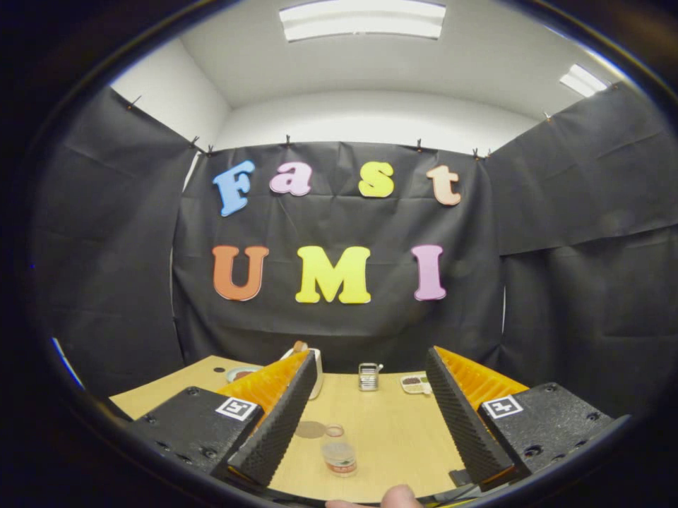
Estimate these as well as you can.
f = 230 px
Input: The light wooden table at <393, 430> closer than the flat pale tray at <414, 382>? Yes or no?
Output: yes
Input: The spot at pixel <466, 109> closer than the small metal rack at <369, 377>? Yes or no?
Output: no
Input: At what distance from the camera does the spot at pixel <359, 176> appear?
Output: 119.5 centimetres
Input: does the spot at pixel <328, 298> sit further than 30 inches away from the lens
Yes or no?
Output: yes
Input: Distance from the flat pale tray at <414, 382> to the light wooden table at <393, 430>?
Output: 26.8 centimetres
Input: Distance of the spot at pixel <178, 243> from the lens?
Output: 117.6 centimetres
